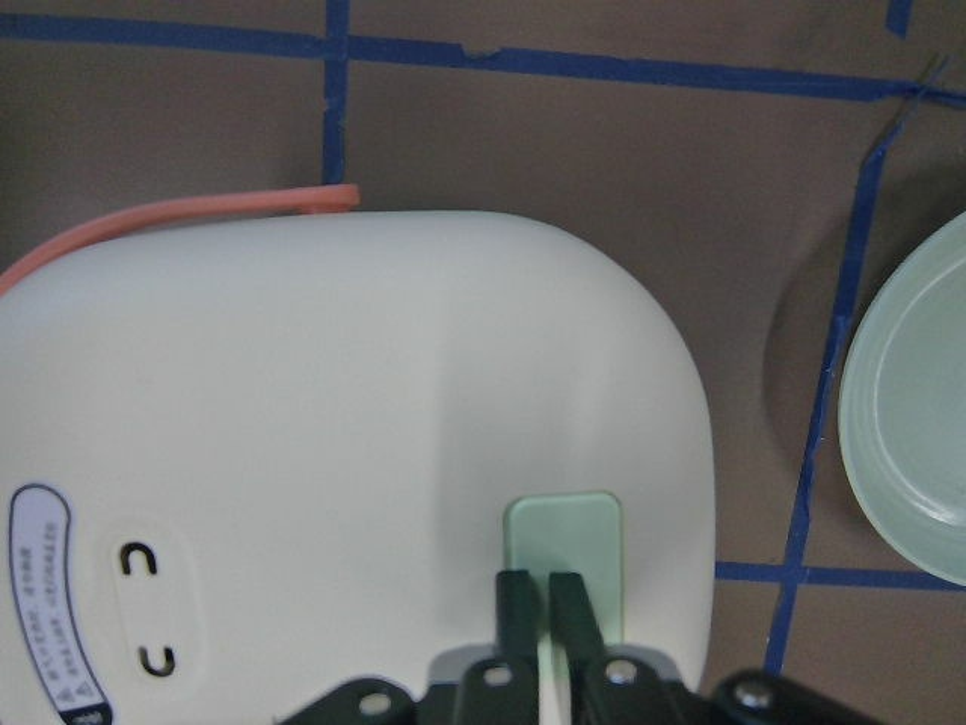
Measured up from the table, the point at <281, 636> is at 18 cm.
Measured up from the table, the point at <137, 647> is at 18 cm.
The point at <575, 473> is 18 cm above the table.
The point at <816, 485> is 0 cm above the table.
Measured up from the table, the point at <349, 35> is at 0 cm.
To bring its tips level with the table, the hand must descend 18 cm.
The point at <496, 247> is 17 cm above the table.
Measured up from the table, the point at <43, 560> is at 18 cm.
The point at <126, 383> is 18 cm above the table.
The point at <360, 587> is 18 cm above the table.
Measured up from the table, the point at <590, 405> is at 17 cm.
